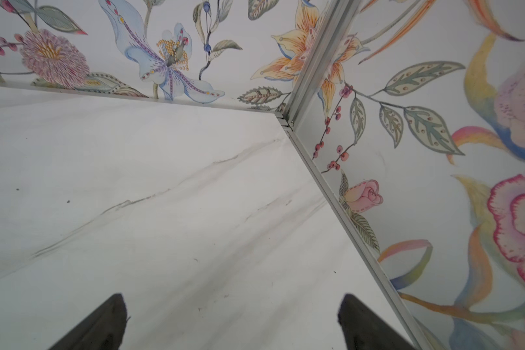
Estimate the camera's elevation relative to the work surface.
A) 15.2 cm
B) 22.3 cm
B) 22.3 cm
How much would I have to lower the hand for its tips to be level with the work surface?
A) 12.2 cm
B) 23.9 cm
A) 12.2 cm
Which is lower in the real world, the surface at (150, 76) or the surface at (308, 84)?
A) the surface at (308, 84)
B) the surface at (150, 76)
B) the surface at (150, 76)
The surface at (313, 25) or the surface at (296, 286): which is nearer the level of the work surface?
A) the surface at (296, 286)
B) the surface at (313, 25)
A) the surface at (296, 286)
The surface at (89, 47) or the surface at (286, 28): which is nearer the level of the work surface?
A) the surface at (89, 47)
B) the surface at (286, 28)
A) the surface at (89, 47)
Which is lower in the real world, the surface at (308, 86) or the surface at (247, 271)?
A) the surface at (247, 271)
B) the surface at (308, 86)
A) the surface at (247, 271)
